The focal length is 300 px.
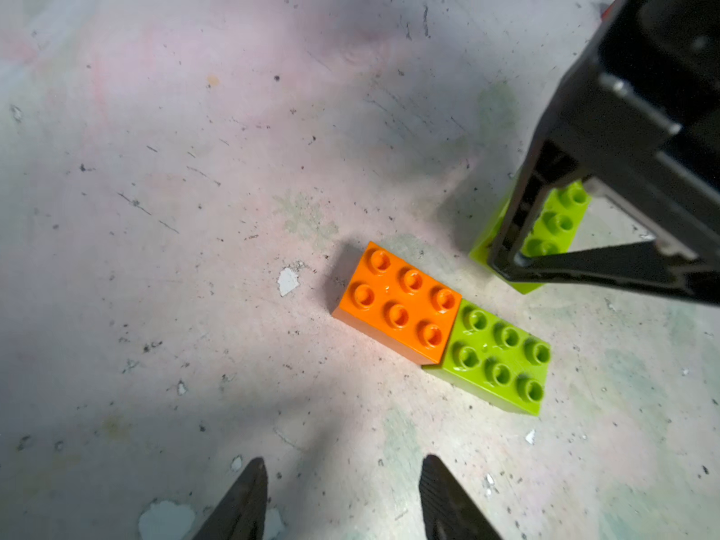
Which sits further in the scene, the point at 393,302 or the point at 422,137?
the point at 422,137

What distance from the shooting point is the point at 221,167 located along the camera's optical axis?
144 mm

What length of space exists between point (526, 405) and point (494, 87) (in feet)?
0.580

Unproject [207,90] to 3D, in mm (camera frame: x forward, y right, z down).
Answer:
(153, -77, -84)

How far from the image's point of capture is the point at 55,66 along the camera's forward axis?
13.8 cm

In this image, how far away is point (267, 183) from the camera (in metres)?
0.147

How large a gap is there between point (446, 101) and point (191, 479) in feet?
0.717

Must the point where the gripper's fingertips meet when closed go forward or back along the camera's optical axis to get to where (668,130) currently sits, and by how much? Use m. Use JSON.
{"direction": "back", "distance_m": 0.035}

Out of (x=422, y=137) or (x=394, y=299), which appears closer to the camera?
(x=394, y=299)

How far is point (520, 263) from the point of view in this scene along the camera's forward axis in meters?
0.126

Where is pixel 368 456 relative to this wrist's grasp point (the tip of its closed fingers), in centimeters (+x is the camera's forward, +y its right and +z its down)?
(3.3, 0.8, 1.8)

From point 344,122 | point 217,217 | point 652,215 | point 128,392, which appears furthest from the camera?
point 344,122

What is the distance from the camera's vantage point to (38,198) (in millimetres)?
121

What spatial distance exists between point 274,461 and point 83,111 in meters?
0.168

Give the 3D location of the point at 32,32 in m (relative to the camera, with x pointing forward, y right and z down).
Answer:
(0.140, -0.153, -0.104)

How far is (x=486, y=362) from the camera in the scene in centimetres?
12.8

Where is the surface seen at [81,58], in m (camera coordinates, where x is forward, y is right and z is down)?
(0.142, -0.132, -0.094)

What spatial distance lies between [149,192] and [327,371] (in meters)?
0.109

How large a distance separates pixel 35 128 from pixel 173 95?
0.058 metres

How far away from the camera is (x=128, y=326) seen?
117mm

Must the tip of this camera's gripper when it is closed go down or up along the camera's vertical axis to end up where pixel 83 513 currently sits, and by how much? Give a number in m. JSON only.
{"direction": "down", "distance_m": 0.025}

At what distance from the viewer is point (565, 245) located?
0.132m

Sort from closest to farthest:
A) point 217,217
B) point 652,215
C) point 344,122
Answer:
point 652,215 → point 217,217 → point 344,122

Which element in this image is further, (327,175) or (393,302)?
(327,175)

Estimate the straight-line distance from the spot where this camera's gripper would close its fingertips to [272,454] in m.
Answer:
0.041

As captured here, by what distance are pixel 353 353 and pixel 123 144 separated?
0.138 m

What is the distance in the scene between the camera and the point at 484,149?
18.6 cm
